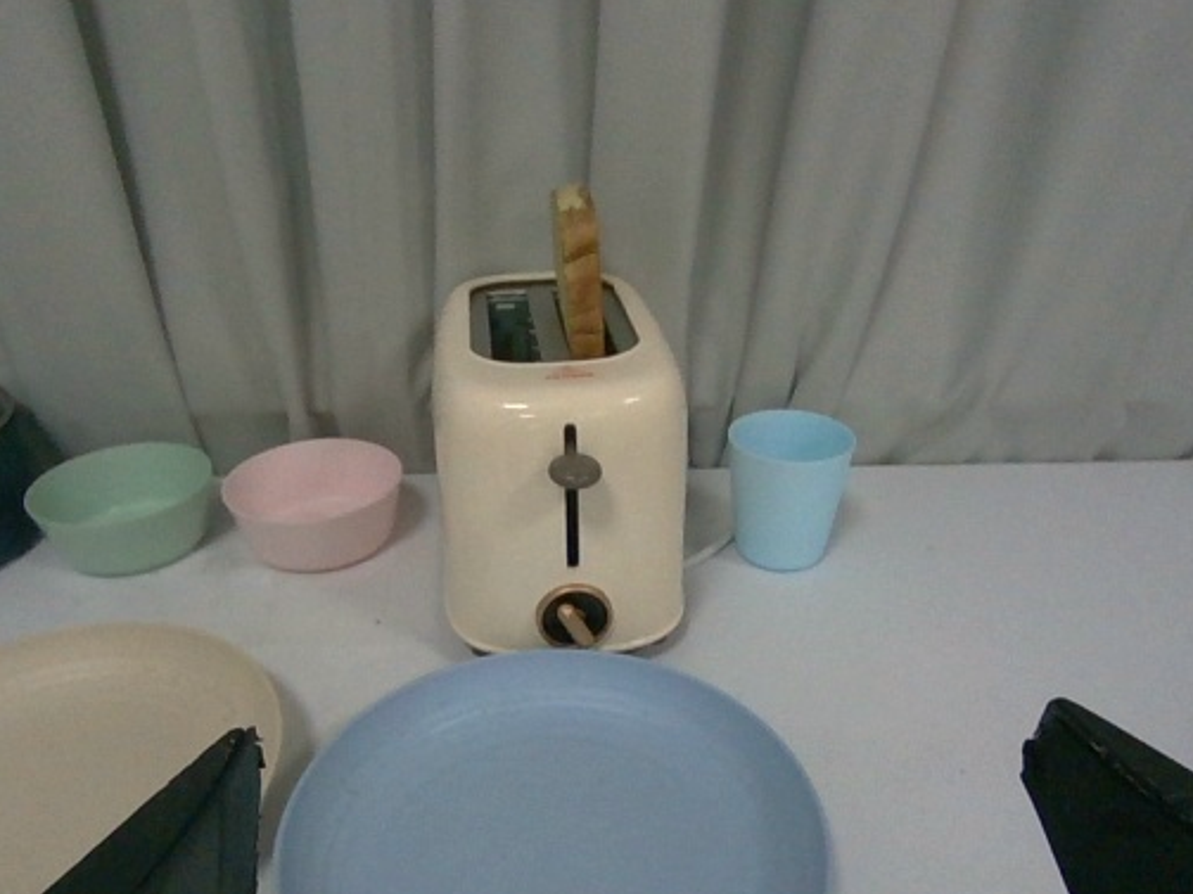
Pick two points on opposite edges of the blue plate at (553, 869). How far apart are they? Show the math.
Physical size: about 22.3 cm
Opposite edges: (278, 866), (828, 866)
Size in the image = 828 - 278 = 550 px
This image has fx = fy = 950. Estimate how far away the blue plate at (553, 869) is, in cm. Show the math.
Distance from the camera = focal length * physical size / size in the image = 950 * 22.3 / 550 = 38.5 cm
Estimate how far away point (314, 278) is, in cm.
64.0
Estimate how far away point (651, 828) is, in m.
0.421
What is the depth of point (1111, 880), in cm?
8.7
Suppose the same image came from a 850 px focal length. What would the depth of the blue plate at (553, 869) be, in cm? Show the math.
Distance from the camera = focal length * physical size / size in the image = 850 * 22.3 / 550 = 34.5 cm
